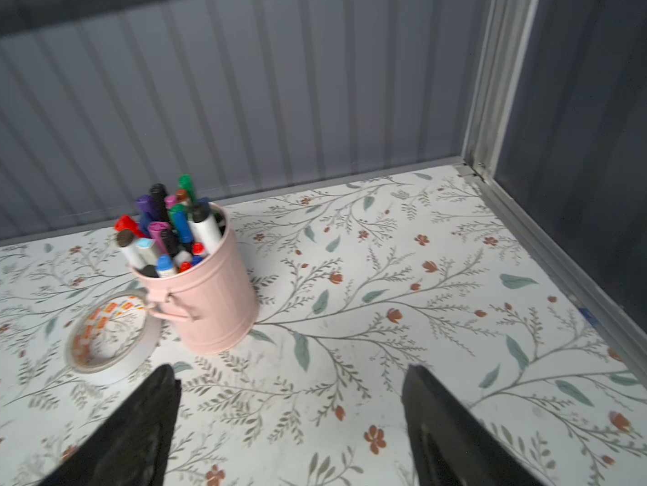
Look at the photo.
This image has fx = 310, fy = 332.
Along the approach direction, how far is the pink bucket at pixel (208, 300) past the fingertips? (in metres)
0.144

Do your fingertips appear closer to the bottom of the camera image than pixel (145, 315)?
yes

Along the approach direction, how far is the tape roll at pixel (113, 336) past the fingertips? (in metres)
0.188

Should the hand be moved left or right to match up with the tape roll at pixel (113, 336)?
left

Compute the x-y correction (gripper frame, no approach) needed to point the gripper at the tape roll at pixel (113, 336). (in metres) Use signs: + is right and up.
-0.208, -0.193

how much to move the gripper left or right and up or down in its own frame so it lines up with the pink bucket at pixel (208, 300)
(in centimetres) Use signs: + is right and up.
-7.7, -10.1

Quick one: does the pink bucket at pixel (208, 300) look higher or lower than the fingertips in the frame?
higher

